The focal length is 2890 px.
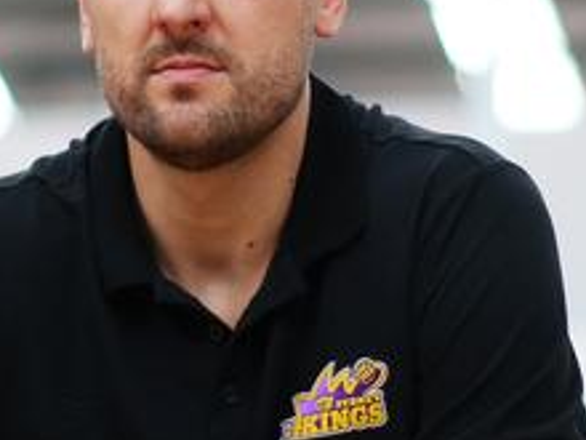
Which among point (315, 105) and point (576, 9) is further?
point (576, 9)

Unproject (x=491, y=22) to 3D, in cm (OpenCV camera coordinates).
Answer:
(82, -81, 1194)

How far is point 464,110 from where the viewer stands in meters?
12.9

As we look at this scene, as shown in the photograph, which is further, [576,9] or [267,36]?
[576,9]

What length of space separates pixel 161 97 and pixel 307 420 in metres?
0.25

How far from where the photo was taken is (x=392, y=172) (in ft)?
7.21

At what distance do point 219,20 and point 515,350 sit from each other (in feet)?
1.05

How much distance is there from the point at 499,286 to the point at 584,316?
33.8 feet

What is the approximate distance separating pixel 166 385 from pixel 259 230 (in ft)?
0.46

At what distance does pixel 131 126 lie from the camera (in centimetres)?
206

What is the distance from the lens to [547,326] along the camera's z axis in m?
2.12

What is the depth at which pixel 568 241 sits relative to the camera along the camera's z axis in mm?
12802

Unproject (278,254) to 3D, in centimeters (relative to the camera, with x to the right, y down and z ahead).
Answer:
(-1, 3, 213)

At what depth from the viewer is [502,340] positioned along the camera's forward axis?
2.09 m

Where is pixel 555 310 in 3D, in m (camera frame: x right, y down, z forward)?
(0.19, 0.07, 2.13)

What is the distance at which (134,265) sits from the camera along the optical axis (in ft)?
7.01

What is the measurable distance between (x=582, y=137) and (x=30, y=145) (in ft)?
8.42

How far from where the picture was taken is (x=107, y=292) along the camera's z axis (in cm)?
214

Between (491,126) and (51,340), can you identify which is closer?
(51,340)

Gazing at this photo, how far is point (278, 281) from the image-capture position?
2110mm

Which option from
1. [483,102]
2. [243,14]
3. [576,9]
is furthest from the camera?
[576,9]

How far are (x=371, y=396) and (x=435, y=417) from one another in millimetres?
51

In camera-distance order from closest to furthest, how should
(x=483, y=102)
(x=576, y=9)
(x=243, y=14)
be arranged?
(x=243, y=14) < (x=483, y=102) < (x=576, y=9)
